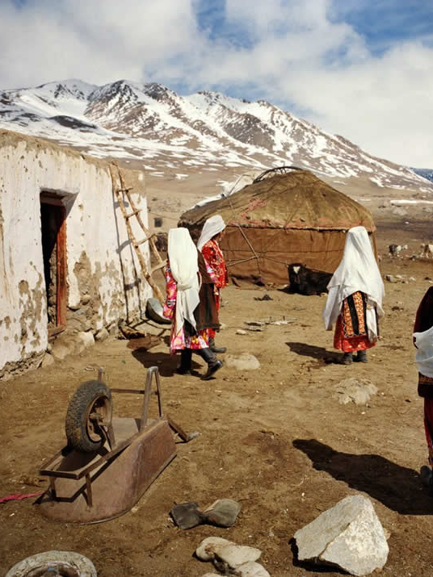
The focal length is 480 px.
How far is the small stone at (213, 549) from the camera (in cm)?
245.7
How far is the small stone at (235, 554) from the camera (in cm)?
239.8
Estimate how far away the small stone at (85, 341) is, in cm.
615.6
